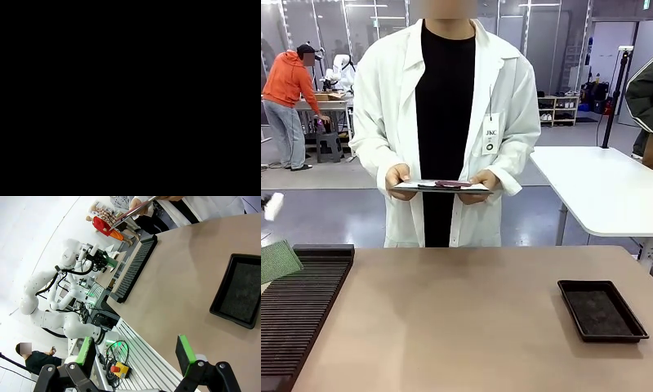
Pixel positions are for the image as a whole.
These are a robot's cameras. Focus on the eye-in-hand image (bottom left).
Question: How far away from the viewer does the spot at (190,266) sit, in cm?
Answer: Estimated at 52.8 centimetres.

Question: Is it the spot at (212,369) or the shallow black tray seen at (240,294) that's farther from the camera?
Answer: The shallow black tray seen at (240,294) is more distant.

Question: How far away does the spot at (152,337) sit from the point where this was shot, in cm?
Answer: Approximately 52.9 centimetres.

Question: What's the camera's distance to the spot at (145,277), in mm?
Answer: That's 796 millimetres.

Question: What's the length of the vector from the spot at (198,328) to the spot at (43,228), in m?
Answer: Around 5.420 metres, point to point.

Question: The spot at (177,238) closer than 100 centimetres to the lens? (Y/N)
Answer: Y

